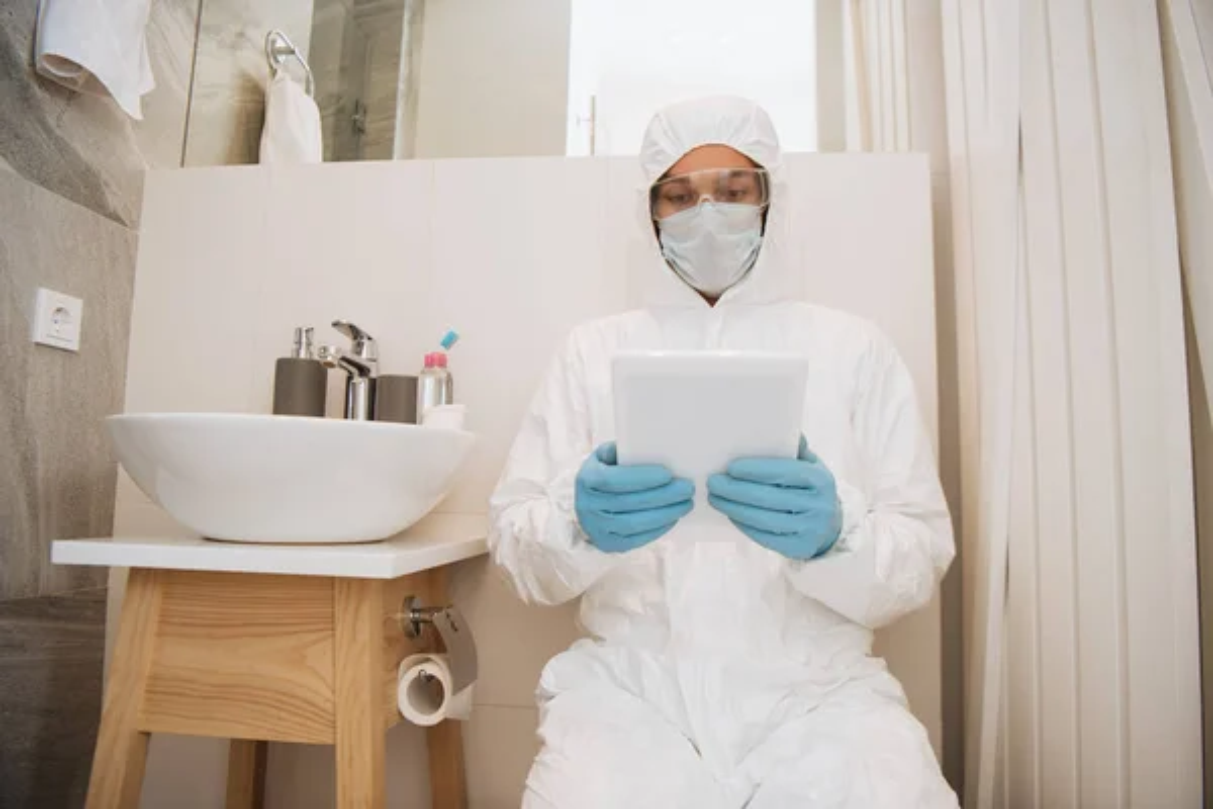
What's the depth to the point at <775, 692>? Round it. About 41in
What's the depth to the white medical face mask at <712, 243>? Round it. About 47in
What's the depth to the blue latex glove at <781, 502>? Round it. About 35in
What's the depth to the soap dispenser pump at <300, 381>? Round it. About 53in
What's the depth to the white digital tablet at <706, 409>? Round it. About 33in
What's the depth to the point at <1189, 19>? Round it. About 34in
